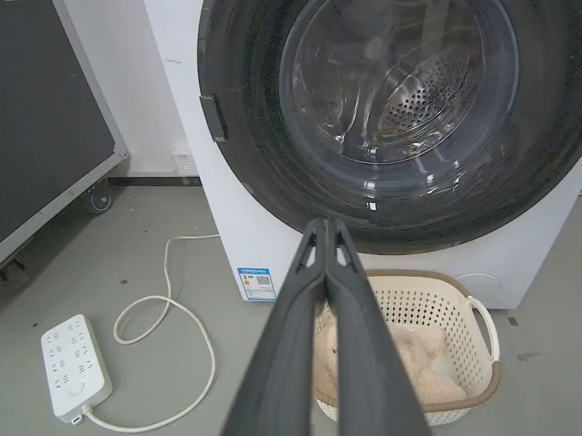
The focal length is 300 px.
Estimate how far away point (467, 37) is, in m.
0.367
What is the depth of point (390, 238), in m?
0.472
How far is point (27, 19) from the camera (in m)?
0.734
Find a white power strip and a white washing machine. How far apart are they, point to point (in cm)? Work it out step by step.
White power strip: pixel (79, 380), depth: about 56.3 cm
White washing machine: pixel (407, 115), depth: about 44.1 cm
Gap in the image plane: about 77.9 cm
Depth gap = 56.3 - 44.1 = 12.2 cm
Straight-line distance = sqrt(gap in the image plane^2 + depth gap^2) = sqrt(77.9^2 + 12.2^2) = 78.8 cm
